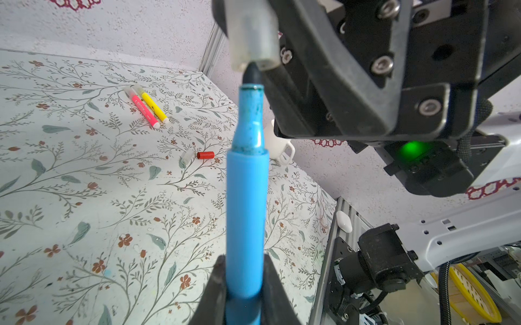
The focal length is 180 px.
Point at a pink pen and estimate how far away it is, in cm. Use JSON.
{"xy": [129, 90], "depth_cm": 43.5}
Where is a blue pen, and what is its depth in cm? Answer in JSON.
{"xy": [248, 156], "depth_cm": 5.6}
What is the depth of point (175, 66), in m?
0.694
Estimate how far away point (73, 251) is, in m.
0.213
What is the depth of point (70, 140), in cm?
29.6
